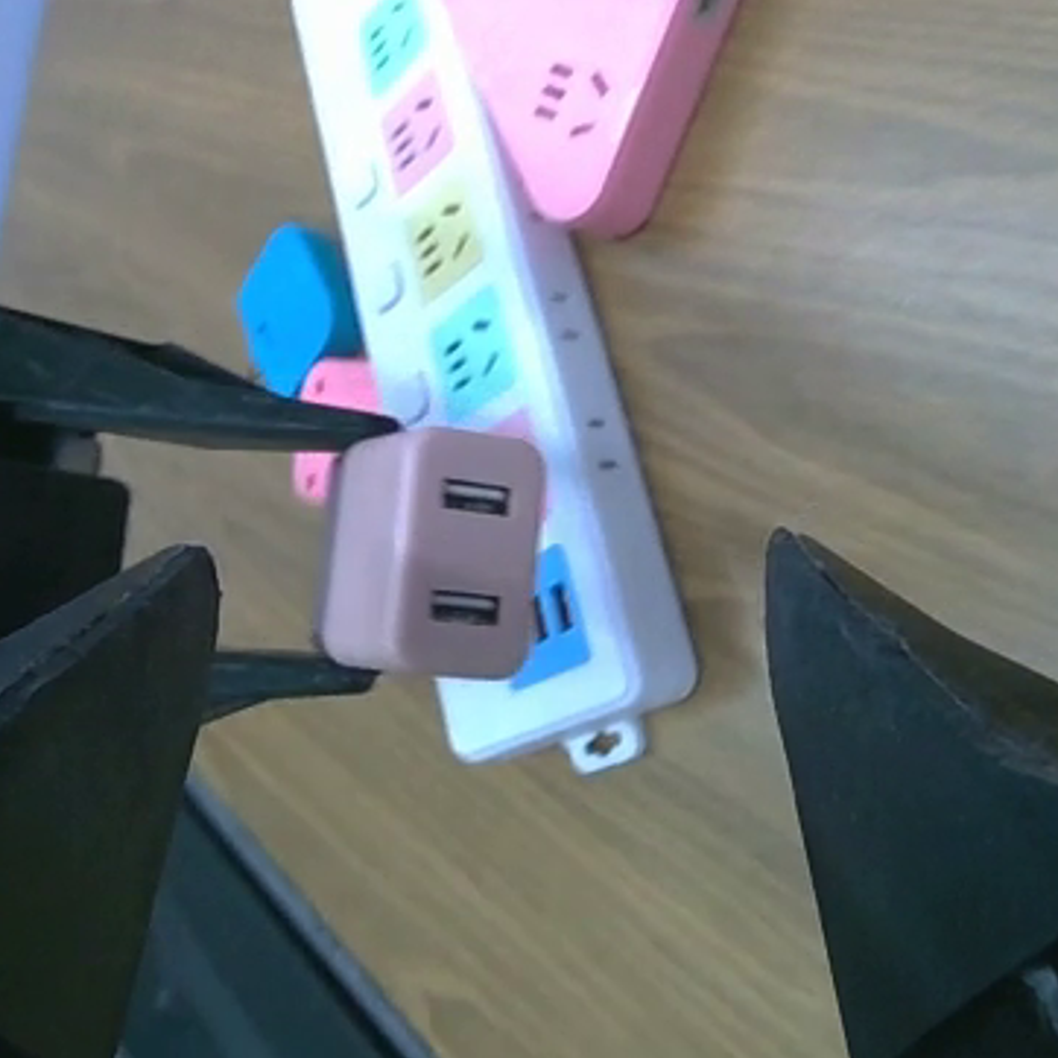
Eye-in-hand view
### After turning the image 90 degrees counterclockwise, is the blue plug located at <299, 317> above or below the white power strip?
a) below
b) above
a

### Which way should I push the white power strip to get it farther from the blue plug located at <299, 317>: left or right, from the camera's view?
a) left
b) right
b

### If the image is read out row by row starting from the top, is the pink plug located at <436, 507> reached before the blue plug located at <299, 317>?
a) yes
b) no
b

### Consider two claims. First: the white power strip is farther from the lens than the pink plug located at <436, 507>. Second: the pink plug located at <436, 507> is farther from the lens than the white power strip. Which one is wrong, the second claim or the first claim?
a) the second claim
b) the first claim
a

